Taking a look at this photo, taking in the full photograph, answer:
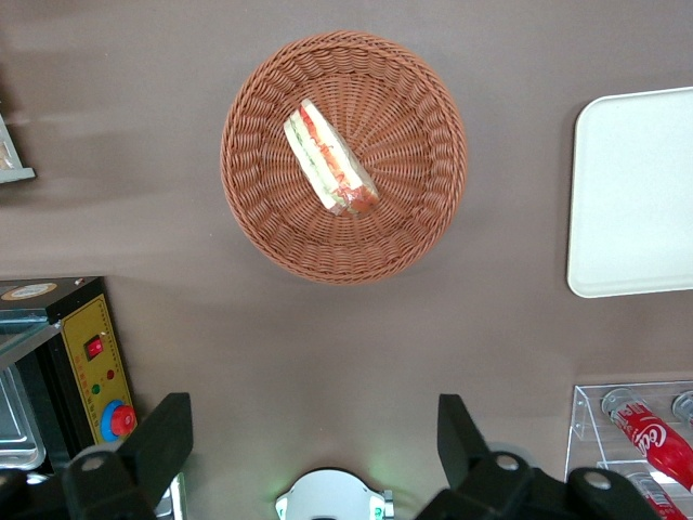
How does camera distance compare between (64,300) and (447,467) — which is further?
(64,300)

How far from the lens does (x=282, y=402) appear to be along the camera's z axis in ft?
2.20

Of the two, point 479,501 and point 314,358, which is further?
point 314,358

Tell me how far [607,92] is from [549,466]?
57.5 centimetres

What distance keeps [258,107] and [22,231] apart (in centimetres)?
39.6

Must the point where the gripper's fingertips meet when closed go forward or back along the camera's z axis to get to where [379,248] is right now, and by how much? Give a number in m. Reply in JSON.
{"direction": "forward", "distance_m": 0.395}

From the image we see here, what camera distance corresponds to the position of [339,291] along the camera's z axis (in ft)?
1.99

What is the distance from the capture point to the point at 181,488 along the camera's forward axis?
0.71m

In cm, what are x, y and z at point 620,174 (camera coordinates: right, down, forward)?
(35.3, -11.8, 54.2)

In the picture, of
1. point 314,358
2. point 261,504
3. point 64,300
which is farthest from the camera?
point 261,504

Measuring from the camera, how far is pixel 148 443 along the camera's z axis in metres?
0.12

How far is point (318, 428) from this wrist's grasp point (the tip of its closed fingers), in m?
0.56

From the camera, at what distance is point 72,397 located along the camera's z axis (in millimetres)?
535

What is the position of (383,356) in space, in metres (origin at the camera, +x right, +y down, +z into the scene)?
(0.052, 0.138, 0.638)

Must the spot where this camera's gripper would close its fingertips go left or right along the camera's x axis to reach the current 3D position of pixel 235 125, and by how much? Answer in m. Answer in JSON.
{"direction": "left", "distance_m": 0.120}

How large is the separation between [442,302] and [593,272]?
21.4 cm

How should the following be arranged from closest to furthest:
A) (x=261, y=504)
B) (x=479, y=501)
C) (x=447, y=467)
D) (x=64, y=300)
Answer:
1. (x=479, y=501)
2. (x=447, y=467)
3. (x=64, y=300)
4. (x=261, y=504)

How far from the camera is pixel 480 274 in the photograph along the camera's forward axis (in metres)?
0.59

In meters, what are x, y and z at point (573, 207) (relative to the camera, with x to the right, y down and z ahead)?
(0.296, -0.077, 0.552)

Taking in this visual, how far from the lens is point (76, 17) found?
507 millimetres

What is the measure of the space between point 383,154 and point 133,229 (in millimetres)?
362

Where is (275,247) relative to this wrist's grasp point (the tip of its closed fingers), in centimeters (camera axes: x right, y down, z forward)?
(-8.3, -7.6, 37.8)

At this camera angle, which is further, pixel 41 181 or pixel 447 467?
pixel 41 181

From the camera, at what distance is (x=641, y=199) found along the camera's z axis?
55.1 centimetres

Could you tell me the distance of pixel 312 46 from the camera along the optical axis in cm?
45.4

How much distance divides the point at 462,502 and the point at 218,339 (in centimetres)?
60.1

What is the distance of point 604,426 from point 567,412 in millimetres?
65
